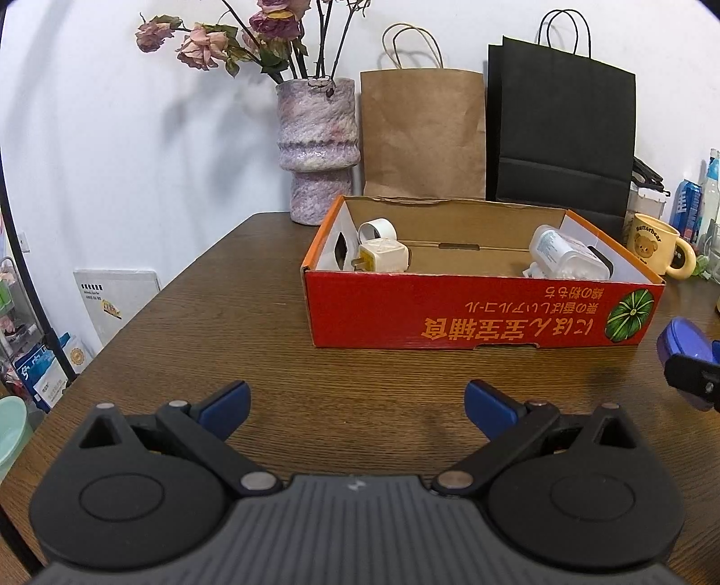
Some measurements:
I'm trying to figure out if the point at [418, 152] or the point at [132, 478] is closer to the camera. Which? The point at [132, 478].
Checking: how far is the point at [132, 478] from the point at [578, 266]? A rough figure will do. 35 cm.
Depth estimate for the point at [578, 266], please. A rough figure will do. 27 cm.
What depth does the camera see the point at [632, 358] at? A rough figure will do. 24 cm.
distance from camera to the point at [566, 260]? A rough figure will do. 27 cm.
How far back from the lens is the point at [432, 204]? A rough figure will do. 43 cm.
Work out how far the point at [571, 474] is from the point at [432, 204]. A rough figure will do. 41 cm.
